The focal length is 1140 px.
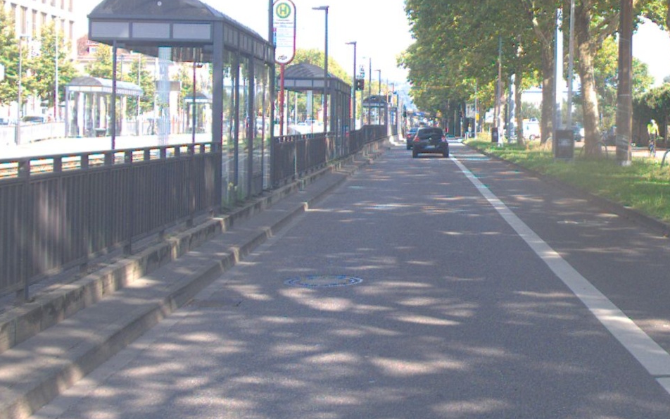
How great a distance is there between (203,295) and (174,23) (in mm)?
5815

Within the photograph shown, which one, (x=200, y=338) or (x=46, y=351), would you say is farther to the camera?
(x=200, y=338)

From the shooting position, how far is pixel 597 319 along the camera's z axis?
8831 millimetres

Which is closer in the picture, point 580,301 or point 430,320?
point 430,320

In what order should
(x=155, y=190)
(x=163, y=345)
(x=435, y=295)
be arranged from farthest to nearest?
(x=155, y=190) → (x=435, y=295) → (x=163, y=345)

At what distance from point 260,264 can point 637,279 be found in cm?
437

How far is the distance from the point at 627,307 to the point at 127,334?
405 centimetres

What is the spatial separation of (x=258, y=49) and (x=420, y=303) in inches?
383

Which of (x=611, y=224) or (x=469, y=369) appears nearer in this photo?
(x=469, y=369)

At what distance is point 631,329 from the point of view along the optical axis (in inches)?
331

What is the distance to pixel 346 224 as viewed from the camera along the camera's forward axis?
1768cm

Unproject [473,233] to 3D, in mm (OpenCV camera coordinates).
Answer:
(1962, 323, 16050)

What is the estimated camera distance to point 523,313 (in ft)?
30.1

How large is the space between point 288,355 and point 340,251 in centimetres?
633

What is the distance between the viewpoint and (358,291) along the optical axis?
10.8m

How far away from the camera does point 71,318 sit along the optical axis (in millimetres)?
8611

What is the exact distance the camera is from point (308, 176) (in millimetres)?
26969

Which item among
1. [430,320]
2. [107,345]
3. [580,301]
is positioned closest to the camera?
[107,345]

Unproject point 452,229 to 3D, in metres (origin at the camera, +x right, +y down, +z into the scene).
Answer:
(1.73, 0.28, 16.75)

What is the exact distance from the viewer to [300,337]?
8.53 meters

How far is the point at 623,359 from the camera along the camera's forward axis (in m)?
7.36

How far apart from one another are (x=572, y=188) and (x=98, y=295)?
17700mm

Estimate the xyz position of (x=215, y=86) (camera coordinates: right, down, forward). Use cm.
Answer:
(-163, -160, 1571)
